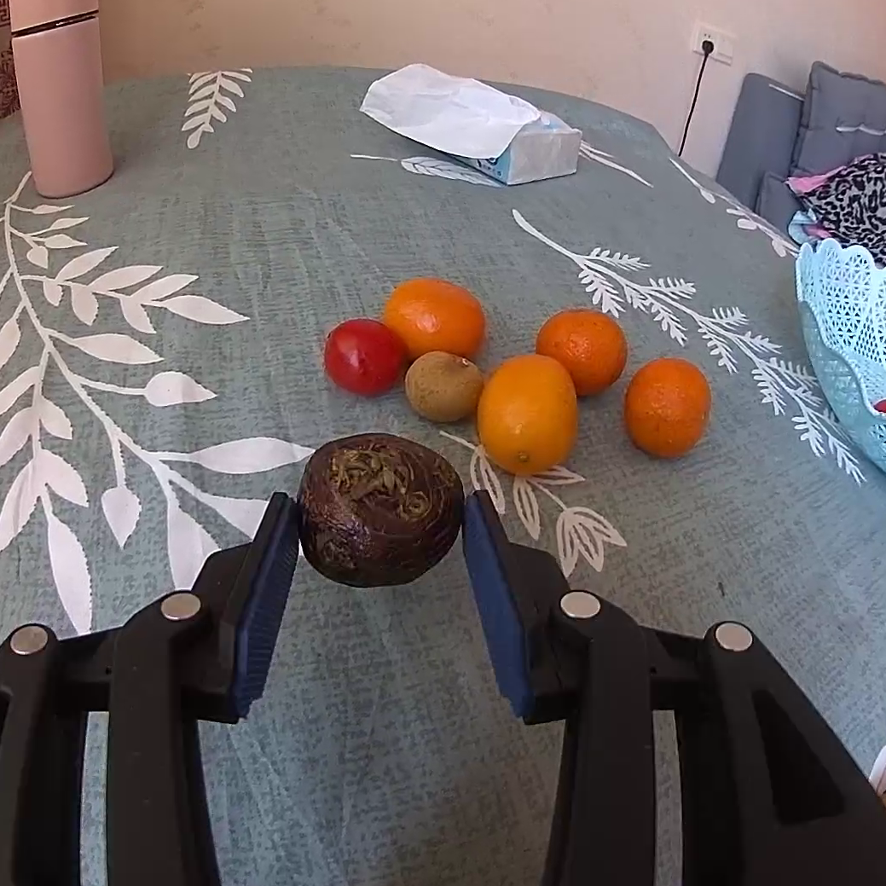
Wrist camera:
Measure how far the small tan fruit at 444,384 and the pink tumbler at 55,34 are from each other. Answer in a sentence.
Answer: Going straight from the small tan fruit at 444,384 to the pink tumbler at 55,34 covers 32.4 centimetres.
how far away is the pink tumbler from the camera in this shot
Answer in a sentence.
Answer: From the lens, the pink tumbler is about 23.7 centimetres away.
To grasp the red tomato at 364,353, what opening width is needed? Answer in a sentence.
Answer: The red tomato at 364,353 measures 3.0 centimetres across.
